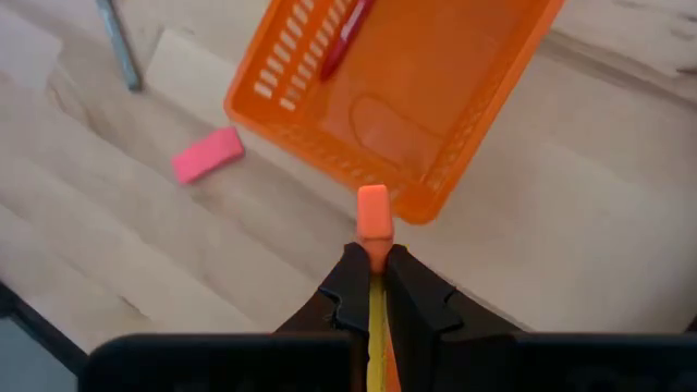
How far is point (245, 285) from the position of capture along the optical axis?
233mm

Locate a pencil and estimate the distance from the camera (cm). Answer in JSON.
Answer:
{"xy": [374, 222], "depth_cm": 9.9}

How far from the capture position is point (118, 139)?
25.4cm

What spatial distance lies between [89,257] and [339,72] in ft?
0.753

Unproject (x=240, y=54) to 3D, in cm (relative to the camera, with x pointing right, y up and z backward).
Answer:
(-6.8, 9.4, -22.9)

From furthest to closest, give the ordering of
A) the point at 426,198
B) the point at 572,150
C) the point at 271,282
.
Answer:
1. the point at 271,282
2. the point at 572,150
3. the point at 426,198

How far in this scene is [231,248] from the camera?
0.234 metres

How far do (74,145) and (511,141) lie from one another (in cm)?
30.5

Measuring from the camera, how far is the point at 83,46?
260mm

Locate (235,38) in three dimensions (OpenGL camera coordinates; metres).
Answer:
(-0.071, 0.105, -0.230)

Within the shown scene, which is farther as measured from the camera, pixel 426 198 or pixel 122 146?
pixel 122 146

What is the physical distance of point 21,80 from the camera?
27.5cm

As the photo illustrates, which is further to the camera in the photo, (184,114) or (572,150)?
(184,114)

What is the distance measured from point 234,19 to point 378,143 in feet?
0.418

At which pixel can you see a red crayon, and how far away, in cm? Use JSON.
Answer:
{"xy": [347, 39], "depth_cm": 20.6}

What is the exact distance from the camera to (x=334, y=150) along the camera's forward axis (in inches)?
7.64

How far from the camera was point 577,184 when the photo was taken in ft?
0.605

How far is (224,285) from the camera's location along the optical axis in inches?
9.29

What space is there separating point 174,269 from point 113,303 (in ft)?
0.200
